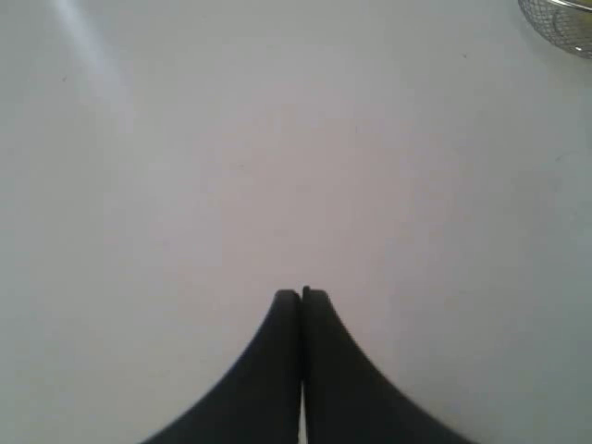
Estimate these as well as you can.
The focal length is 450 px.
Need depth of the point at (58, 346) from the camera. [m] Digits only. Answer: 0.24
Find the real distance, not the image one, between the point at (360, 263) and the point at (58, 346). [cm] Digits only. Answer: 17
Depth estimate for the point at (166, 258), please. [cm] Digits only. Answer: 28
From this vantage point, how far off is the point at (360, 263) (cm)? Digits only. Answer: 26
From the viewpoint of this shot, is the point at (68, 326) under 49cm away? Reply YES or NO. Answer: YES
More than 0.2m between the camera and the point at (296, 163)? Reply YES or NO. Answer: YES
